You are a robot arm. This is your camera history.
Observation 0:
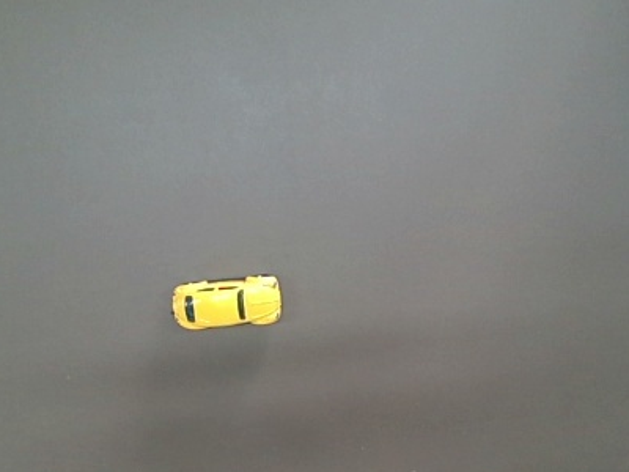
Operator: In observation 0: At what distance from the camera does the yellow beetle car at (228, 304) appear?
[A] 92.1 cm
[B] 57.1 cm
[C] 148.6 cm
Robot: B
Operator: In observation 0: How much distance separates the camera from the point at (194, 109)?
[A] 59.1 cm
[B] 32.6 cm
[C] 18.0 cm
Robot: A
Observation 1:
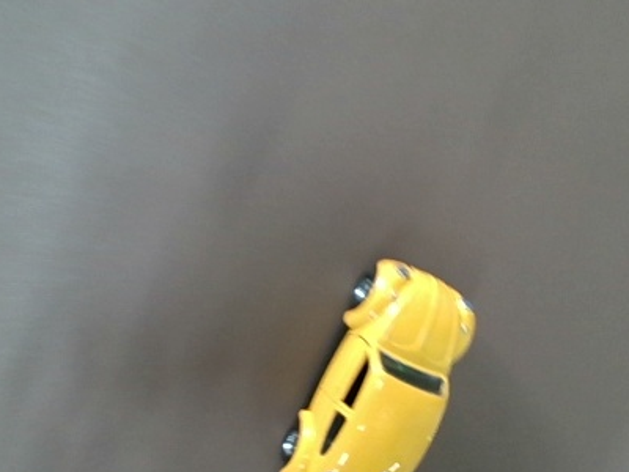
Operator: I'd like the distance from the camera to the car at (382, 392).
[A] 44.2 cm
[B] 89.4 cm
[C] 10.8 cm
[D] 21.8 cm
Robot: D
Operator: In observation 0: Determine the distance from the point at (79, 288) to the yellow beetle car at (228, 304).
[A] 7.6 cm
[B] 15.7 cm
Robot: B
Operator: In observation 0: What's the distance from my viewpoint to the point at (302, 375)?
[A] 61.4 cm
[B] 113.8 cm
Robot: A
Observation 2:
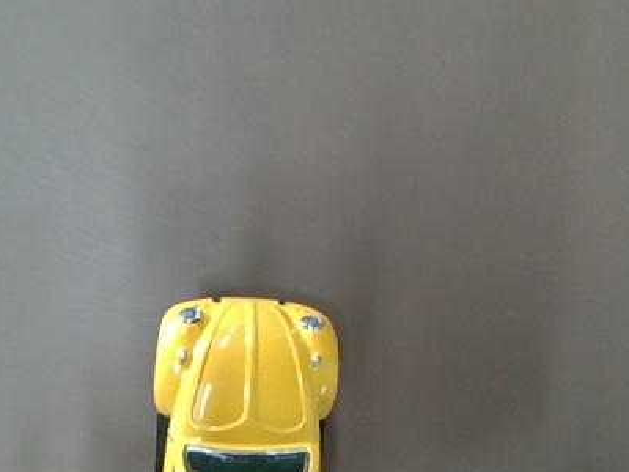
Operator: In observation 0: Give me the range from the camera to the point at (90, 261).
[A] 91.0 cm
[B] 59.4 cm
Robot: B
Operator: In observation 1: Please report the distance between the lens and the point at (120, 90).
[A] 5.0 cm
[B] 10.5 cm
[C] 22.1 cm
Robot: C
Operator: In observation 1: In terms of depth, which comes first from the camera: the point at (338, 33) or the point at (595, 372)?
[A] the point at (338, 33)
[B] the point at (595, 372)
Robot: A
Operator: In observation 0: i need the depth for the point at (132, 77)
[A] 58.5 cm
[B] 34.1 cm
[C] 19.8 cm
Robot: A
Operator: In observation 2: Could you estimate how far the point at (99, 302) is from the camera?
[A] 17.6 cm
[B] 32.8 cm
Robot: A
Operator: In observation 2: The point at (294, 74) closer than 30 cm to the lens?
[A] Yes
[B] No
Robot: A
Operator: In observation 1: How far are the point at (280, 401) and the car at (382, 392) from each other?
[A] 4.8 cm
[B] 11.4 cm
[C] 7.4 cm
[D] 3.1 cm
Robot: A
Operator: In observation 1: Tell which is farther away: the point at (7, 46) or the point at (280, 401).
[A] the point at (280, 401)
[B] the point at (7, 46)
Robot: A
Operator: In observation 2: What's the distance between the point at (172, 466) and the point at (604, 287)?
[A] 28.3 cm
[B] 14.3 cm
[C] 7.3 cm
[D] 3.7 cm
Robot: B
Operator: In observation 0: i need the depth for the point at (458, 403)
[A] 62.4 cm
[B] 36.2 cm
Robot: A
